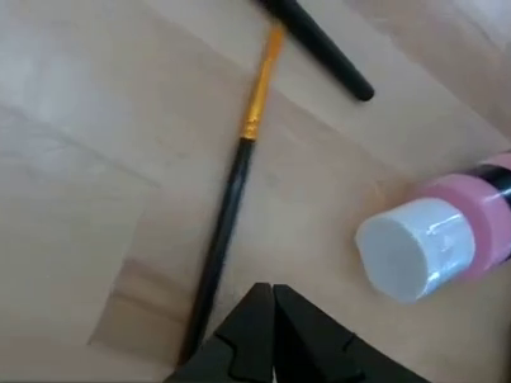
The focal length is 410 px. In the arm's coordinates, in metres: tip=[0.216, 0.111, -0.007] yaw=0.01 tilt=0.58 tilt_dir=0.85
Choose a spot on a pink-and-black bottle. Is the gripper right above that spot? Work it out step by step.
Pink-and-black bottle: pixel (487, 217)
Spot straight below the gripper: (252, 295)
Offset right in the picture ≈ 0.061 m
Offset up in the picture ≈ 0.022 m
Picture right, in the arm's axes = (cos(yaw), sin(yaw)) = (cos(0.01), sin(0.01)) = (1.000, 0.010)
Picture up, in the arm's axes = (-sin(yaw), cos(yaw)) = (-0.010, 1.000)
Move = offset right × picture right + offset up × picture up = 0.061 × (1.000, 0.010) + 0.022 × (-0.010, 1.000) = (0.061, 0.023) m
Target = tip + move = (0.216, 0.111) + (0.061, 0.023) = (0.277, 0.134) m
Length of the move = √(0.061² + 0.023²) = 0.065 m
Lined up (within 0.02 m)? 0.065 ≥ 0.02, so no
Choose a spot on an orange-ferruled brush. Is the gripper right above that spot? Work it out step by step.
Orange-ferruled brush: pixel (232, 208)
Spot straight below the gripper: (252, 295)
Offset right in the picture ≈ -0.008 m
Offset up in the picture ≈ 0.024 m
Picture right, in the arm's axes = (cos(yaw), sin(yaw)) = (cos(0.01), sin(0.01)) = (1.000, 0.010)
Picture up, in the arm's axes = (-sin(yaw), cos(yaw)) = (-0.010, 1.000)
Move = offset right × picture right + offset up × picture up = -0.008 × (1.000, 0.010) + 0.024 × (-0.010, 1.000) = (-0.008, 0.024) m
Target = tip + move = (0.216, 0.111) + (-0.008, 0.024) = (0.208, 0.135) m
Length of the move = √((-0.008)² + 0.024²) = 0.025 m
Lined up (within 0.02 m)? 0.025 ≥ 0.02, so no
